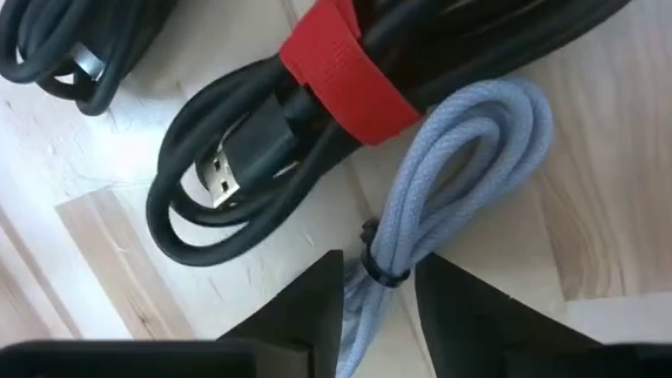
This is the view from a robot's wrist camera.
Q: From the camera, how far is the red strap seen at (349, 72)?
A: Maybe 3.2 inches.
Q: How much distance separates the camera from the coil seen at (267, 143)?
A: 3.7 inches or so.
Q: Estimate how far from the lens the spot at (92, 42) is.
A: Looks like 4.1 inches.
